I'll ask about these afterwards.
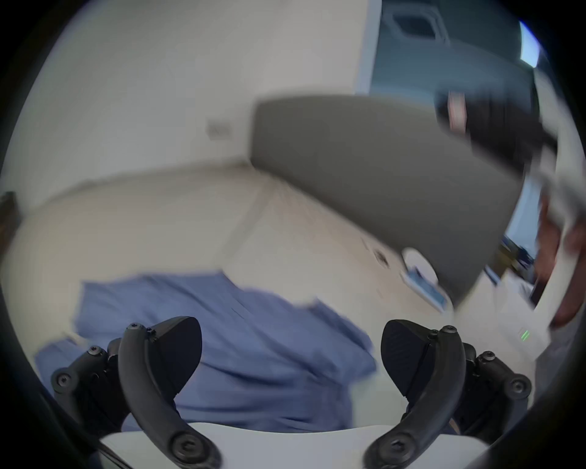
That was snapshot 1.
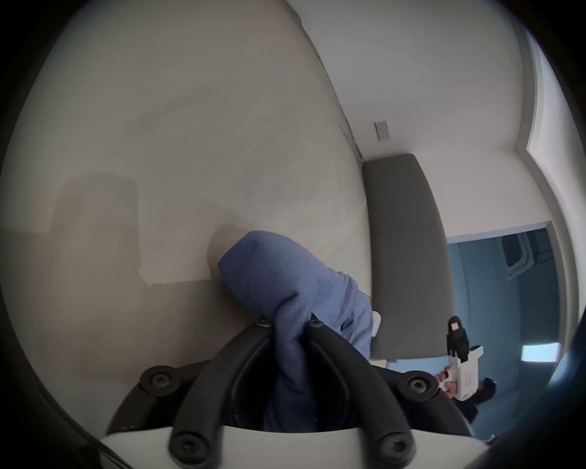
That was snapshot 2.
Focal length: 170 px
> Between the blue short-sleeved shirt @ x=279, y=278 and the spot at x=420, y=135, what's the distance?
163.9 centimeters.
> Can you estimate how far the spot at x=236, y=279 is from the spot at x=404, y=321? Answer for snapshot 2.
95.3 centimeters.
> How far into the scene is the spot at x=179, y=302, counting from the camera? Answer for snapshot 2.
10.5 centimeters.
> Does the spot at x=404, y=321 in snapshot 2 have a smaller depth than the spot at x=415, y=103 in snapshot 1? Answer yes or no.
No.
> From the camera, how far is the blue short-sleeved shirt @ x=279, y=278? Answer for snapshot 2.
10.4 centimeters.
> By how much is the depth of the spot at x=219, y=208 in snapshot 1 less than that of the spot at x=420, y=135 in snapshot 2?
42.9 centimeters.
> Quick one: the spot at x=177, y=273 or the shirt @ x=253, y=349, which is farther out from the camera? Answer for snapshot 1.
The spot at x=177, y=273.
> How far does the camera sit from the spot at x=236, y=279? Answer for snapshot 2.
11.6 centimeters.
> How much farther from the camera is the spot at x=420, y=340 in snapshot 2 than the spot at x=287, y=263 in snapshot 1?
19.4 centimeters.
